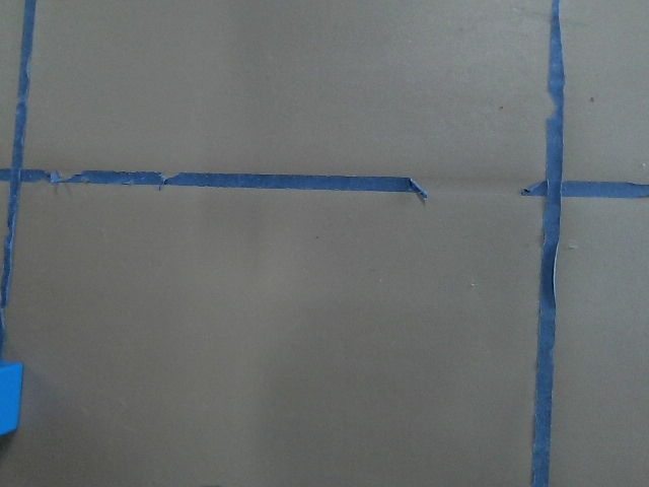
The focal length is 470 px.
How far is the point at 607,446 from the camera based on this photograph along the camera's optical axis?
28.3cm

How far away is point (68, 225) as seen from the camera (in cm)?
35.7

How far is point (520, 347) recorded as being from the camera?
0.970 ft

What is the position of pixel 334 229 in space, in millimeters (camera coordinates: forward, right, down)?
(321, 6, -8)

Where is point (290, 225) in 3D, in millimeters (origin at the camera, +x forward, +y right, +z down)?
(327, -25, -11)

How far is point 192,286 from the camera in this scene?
337 millimetres

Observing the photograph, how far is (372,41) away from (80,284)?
278 mm

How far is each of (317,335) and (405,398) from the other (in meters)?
0.070

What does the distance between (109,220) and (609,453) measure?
1.216ft

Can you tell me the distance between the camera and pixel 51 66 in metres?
0.368

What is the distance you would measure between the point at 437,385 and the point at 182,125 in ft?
0.839

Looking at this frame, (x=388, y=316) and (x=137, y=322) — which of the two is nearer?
(x=388, y=316)

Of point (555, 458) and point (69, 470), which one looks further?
point (69, 470)

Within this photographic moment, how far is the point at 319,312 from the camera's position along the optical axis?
12.58 inches

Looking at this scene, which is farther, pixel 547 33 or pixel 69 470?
pixel 69 470

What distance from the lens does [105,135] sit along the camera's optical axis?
0.356m

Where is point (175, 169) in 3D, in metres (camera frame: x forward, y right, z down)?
(0.344, -0.110, -0.053)

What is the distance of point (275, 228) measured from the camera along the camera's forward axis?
32.8 cm

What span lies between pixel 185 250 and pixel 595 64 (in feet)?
0.989

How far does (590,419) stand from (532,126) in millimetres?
186

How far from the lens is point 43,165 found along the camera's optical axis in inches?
14.33
